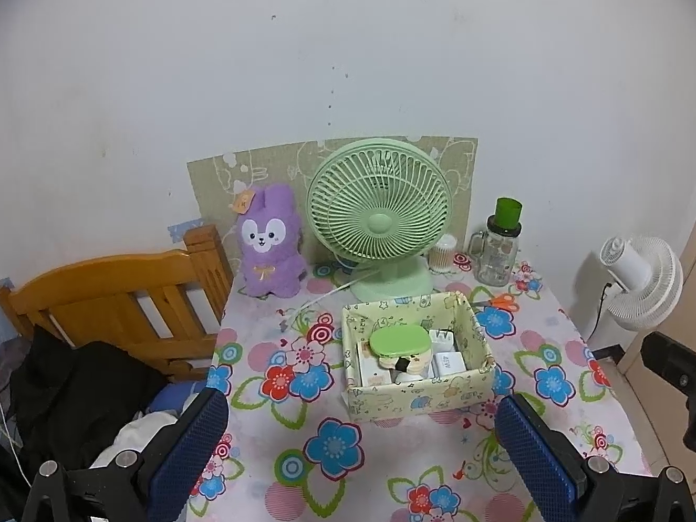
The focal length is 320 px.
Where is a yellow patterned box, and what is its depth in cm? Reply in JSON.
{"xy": [442, 309], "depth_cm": 51.0}
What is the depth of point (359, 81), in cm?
48.7
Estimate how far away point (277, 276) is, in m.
0.619
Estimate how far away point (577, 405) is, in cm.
42.6
